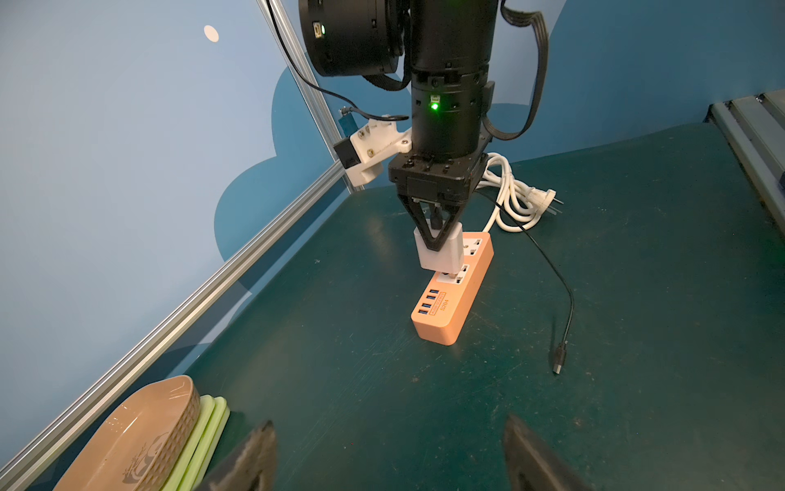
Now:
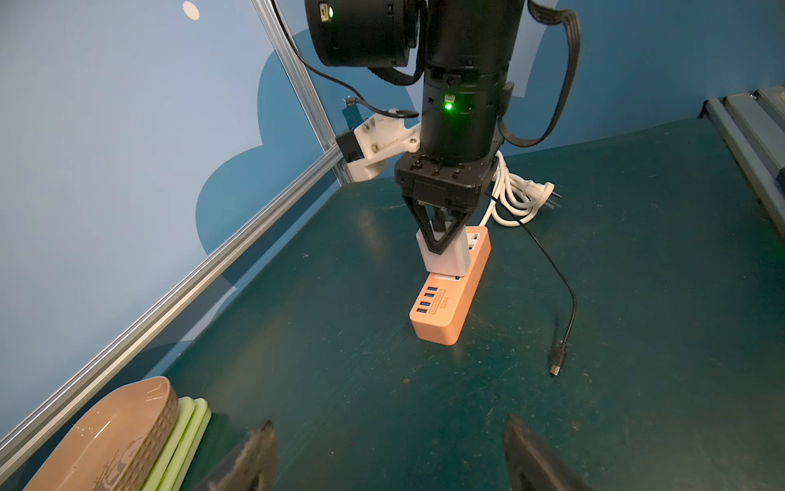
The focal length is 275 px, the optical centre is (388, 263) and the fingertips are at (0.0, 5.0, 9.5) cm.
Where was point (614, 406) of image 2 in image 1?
[615, 403]
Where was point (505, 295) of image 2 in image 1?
[511, 298]
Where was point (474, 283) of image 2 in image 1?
[475, 286]
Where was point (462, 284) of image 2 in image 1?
[462, 287]
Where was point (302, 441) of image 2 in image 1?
[315, 437]
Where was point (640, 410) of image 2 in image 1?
[640, 406]
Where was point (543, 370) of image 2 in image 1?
[547, 369]
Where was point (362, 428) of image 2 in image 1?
[373, 424]
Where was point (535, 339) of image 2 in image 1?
[539, 339]
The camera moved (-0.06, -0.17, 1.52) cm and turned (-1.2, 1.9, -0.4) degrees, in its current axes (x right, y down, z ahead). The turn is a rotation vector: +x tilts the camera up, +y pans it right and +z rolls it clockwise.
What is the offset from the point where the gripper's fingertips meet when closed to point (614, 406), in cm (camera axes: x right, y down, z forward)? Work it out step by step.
Same point in image 1: (615, 403)
Lens distortion: small
Without the rotation = (615, 403) rotated by (1.2, -1.9, 0.4) degrees = (597, 394)
Shift in x = 597 − 614 = -17 px
Pixels from centre = 597 − 388 = 209 px
Depth = (focal length × move right − pixels from centre × move ahead) / shift = (275 × (-0.06) − 209 × 1.52) / (-17) = (-16.5 − 317.68) / (-17) = -334.18 / (-17) = 19.7 cm
Right of the camera ≈ 16.3 cm
Down from the camera ≈ 9.5 cm
From the fingertips = (right, down, depth) − fingertips = (16.3, 9.5, 19.7) − (0.0, 5.0, 9.5) = (16.3, 4.5, 10.2) cm
Would closing now pinch that exact spot? no
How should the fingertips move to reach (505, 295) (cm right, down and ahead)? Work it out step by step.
Same point in image 1: (511, 298)
Lens distortion: small
Without the rotation = (511, 298) rotated by (1.2, -1.9, 0.4) degrees = (500, 293)
Shift in x = 500 − 505 = -5 px, too small to triangulate
Depth ≈ 30.2 cm
Right of the camera ≈ 12.9 cm
Down from the camera ≈ 3.3 cm
From the fingertips = (right, down, depth) − fingertips = (12.9, 3.3, 30.2) − (0.0, 5.0, 9.5) = (12.9, -1.7, 20.7) cm
Would closing now pinch that exact spot? no
